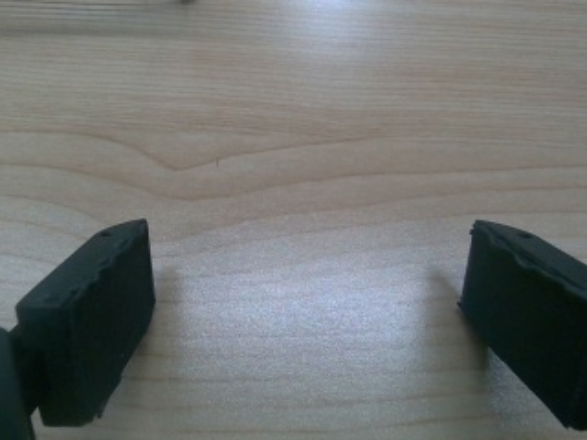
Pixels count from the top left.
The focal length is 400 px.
- distant one of the point at (430, 30), the point at (353, 290): the point at (430, 30)
- camera depth of the point at (567, 39): 15.7 cm
- sensor-to-point at (375, 35) distance: 15.3 cm
- spatial distance the point at (567, 235) to the point at (430, 30): 9.1 cm
- estimated 3D distance, the point at (353, 290) to the point at (162, 116): 8.2 cm
- the point at (162, 116) depth estimate: 12.9 cm
- distance from camera to the point at (263, 220): 11.2 cm
- the point at (567, 235) z distance from camera: 11.5 cm
